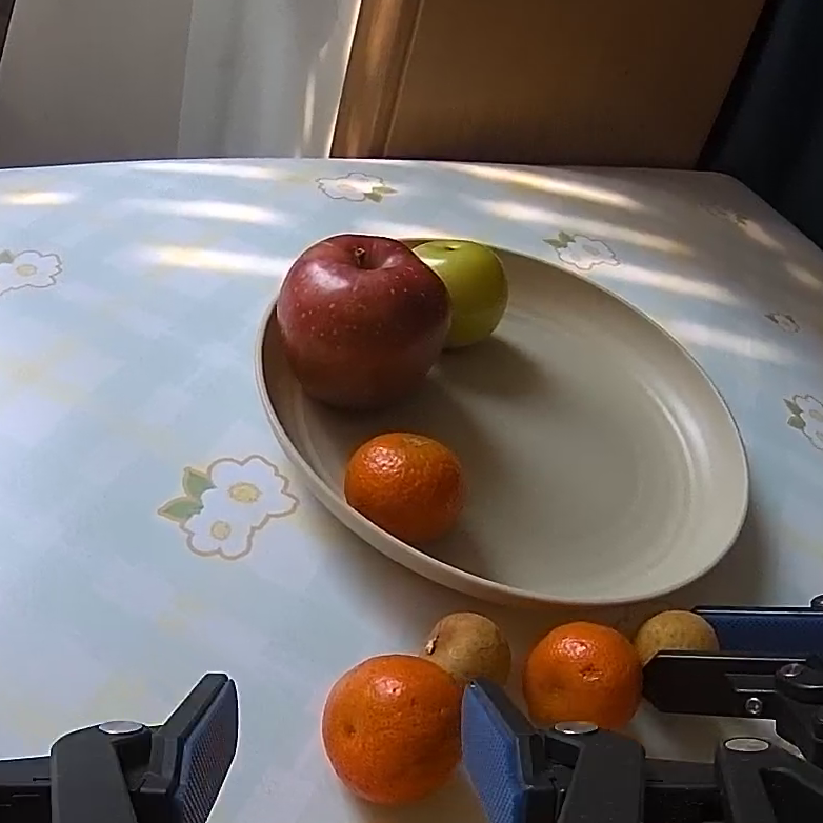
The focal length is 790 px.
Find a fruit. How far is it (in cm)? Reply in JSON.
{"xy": [362, 309], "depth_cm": 25.2}
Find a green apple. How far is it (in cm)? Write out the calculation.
Location: (474, 277)
Edge pixels: (452, 239), (485, 338)
Apparent span = √((485 - 452)² + (338 - 239)²) = 104 px
True span ≈ 4.4 cm
Depth = focal length × true span / apparent span = 790 × 4.4 / 104 = 33.4 cm
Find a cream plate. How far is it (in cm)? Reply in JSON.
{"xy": [602, 453], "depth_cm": 31.1}
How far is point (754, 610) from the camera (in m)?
0.221
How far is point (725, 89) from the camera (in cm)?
55.0
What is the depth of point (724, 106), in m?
0.574
